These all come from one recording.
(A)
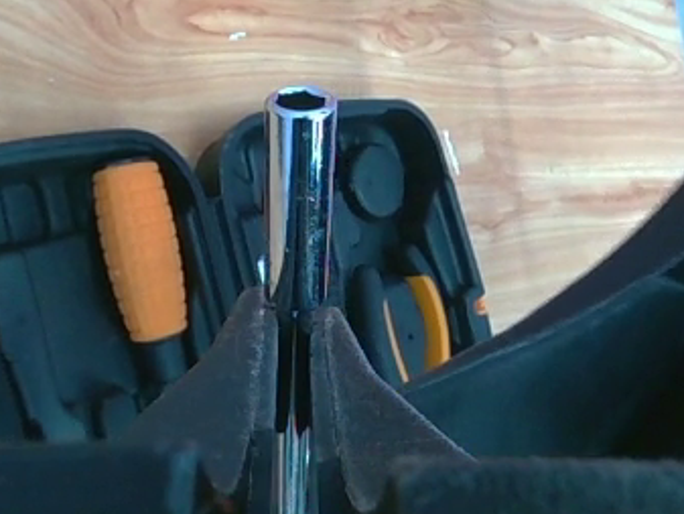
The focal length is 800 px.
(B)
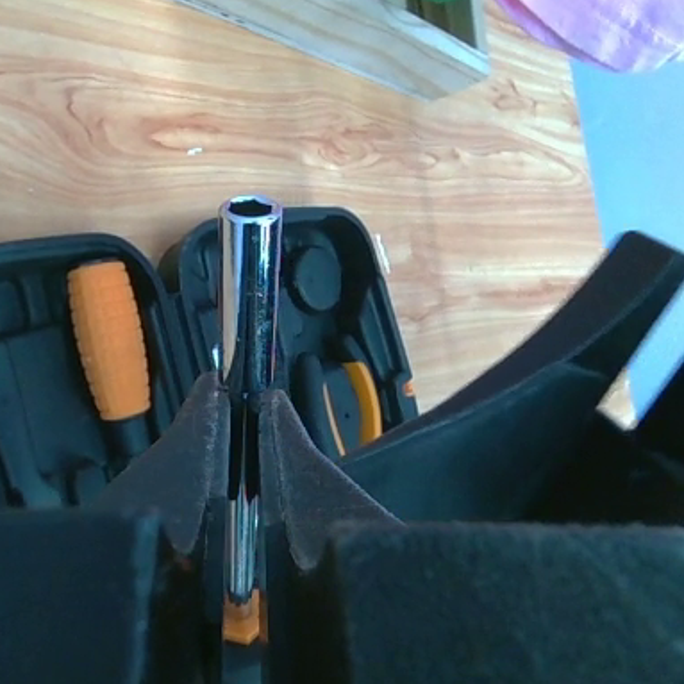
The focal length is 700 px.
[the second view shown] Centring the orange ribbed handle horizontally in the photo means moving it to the right.
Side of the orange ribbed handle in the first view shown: left.
